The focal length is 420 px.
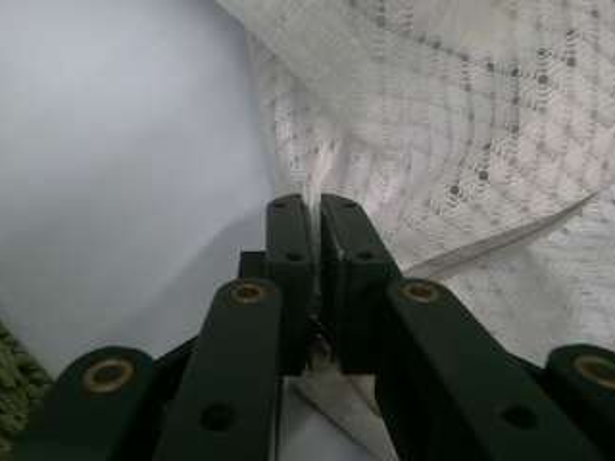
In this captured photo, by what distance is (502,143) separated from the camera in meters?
0.115

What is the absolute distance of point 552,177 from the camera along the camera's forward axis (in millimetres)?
113

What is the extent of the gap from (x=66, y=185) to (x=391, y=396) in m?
0.096

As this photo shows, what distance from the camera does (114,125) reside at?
0.114 m

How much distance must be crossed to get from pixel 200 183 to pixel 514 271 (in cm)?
8.7

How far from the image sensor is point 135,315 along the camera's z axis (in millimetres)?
104

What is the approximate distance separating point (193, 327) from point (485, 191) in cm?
8.3

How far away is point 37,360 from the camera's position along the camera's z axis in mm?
98

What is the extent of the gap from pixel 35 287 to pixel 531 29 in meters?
0.164

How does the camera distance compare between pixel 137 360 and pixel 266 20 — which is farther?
pixel 266 20

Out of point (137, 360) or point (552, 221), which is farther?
point (552, 221)

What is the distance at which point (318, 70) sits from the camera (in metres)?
0.113

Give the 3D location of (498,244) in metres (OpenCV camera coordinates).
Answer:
(0.049, 0.004, 0.110)

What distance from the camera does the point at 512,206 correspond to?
110mm

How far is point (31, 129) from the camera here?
0.362 ft

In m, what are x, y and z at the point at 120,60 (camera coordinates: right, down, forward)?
(-0.055, -0.050, 0.119)
